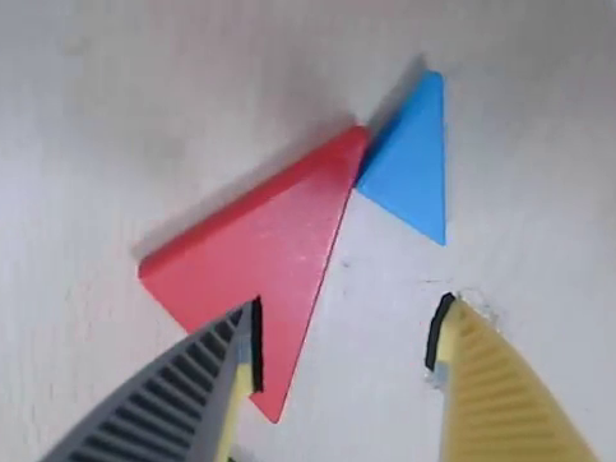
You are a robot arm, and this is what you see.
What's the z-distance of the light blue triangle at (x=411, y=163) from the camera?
Its depth is about 6.0 inches.
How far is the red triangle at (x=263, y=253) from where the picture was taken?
Maybe 6.1 inches.
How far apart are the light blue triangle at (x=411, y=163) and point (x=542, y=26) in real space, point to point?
It's about 1.9 inches.
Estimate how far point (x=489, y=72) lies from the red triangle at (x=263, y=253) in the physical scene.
My estimate is 3.0 inches.
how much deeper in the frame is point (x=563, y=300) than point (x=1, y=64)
Roughly 2.4 inches farther from the camera.
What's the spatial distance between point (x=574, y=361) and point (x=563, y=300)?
Around 1.1 inches, point to point.
